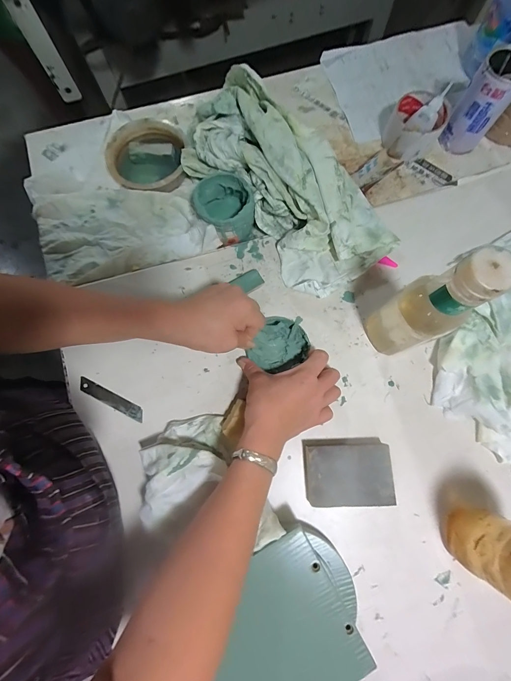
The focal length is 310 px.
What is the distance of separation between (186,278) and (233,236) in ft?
0.294

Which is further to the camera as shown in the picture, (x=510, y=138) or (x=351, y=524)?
(x=510, y=138)

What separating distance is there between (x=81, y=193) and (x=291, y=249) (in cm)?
34.1

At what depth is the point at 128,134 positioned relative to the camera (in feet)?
1.601

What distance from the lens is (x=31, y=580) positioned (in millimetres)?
183

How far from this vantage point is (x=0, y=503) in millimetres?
211

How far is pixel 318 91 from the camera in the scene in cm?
53.4

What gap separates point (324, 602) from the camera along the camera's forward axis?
333mm

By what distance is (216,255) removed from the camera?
1.468ft

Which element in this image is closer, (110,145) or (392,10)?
(110,145)

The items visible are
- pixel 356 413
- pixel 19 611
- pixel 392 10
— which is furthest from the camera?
pixel 392 10

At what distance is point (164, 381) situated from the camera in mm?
421

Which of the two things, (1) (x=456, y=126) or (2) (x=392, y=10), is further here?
(2) (x=392, y=10)

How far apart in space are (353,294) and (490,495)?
301 mm

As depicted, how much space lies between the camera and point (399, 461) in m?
0.395

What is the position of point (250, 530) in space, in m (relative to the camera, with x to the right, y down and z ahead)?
(-0.004, 0.169, 0.275)

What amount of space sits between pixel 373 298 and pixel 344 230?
0.342ft

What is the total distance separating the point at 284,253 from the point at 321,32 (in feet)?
4.453

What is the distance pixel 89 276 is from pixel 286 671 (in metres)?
0.525

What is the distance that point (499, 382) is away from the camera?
1.278ft

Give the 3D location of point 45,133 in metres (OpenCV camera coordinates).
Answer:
(-0.360, -0.355, 0.530)

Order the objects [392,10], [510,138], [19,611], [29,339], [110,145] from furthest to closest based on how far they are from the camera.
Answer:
[392,10] > [510,138] > [110,145] > [29,339] > [19,611]

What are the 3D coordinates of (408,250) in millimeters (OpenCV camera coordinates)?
(227, -134, 460)
